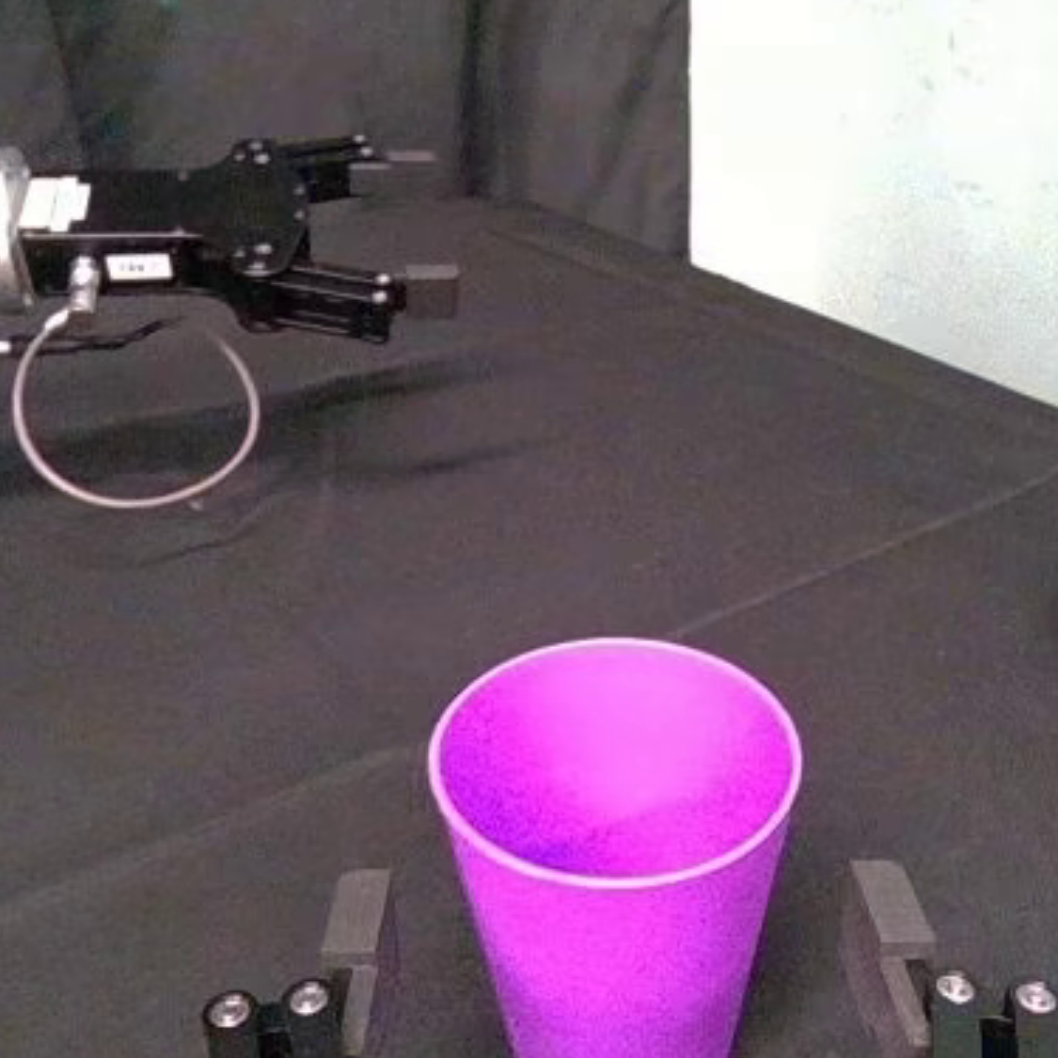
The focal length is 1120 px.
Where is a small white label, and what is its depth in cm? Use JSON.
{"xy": [125, 266], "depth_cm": 38.8}
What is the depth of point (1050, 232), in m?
0.792
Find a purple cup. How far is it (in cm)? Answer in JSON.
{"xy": [613, 780], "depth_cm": 23.1}
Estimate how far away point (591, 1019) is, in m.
0.191
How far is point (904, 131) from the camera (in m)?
0.892
